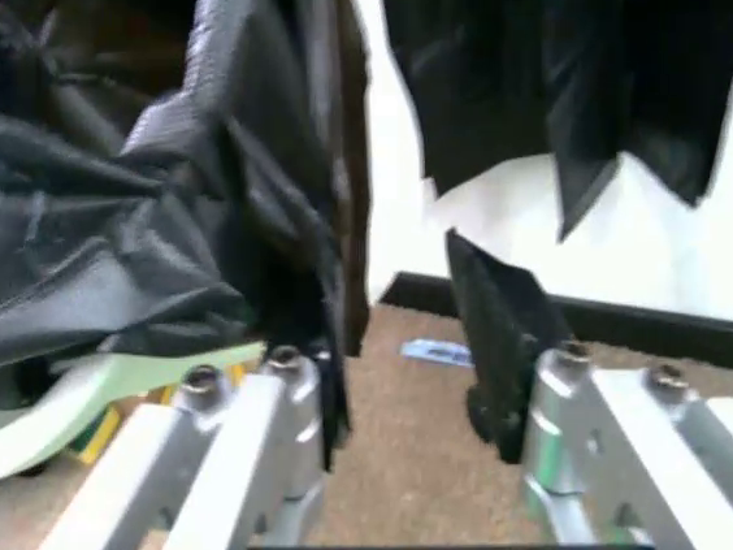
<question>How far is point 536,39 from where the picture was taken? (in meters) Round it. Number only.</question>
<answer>0.36</answer>
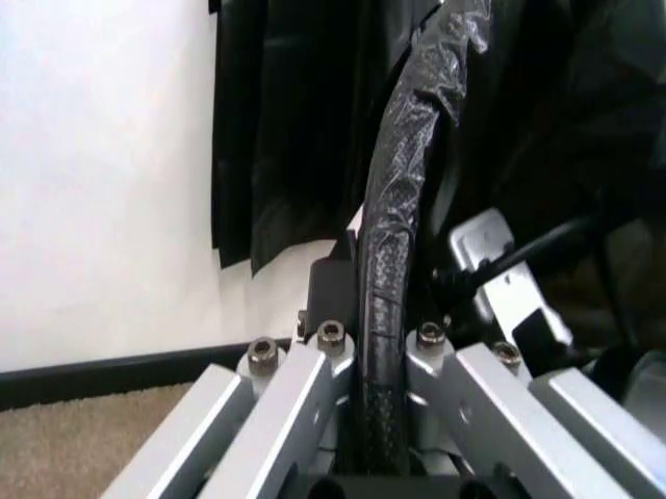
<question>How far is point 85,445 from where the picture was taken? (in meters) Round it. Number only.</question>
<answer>0.47</answer>
